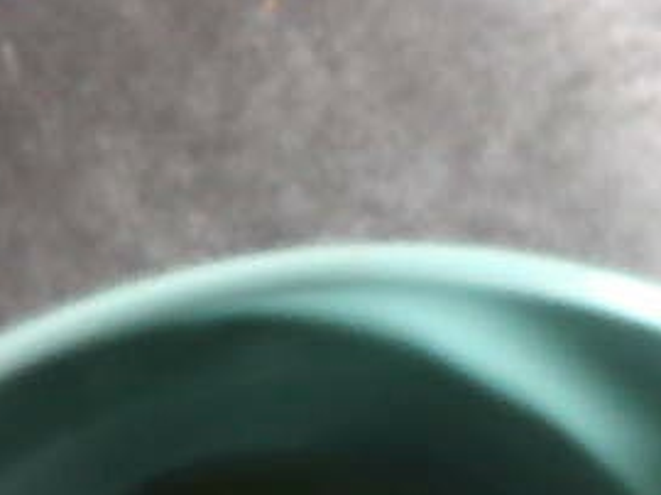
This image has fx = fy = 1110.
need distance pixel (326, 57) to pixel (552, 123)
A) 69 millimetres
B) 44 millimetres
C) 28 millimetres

C

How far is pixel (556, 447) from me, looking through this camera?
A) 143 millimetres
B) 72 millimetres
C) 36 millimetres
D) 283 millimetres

A

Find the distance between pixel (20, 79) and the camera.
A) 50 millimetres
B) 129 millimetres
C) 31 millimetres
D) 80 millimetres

B

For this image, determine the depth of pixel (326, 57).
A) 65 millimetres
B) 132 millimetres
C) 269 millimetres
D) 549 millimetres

B

